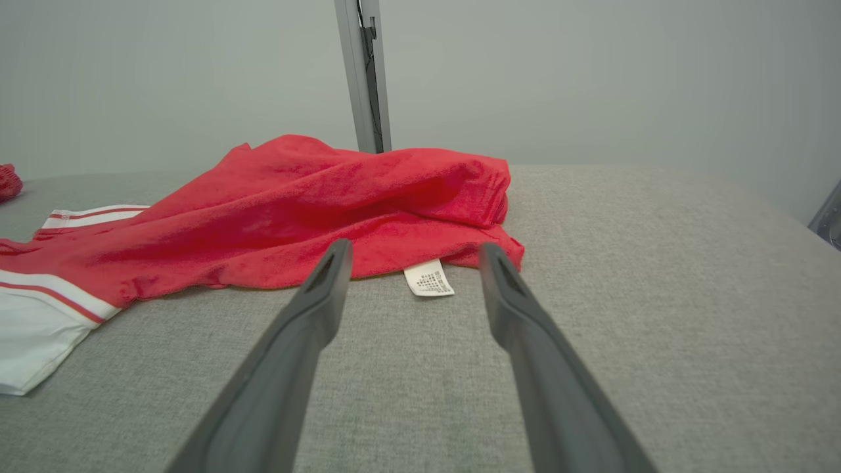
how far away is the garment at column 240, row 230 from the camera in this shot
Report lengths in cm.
It's roughly 22.7 cm from the lens.
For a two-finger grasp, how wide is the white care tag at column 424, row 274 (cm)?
Approximately 2.5 cm.
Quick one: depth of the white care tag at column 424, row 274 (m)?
Roughly 0.216 m.
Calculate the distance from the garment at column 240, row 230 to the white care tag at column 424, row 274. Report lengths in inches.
They're about 5.3 in apart.
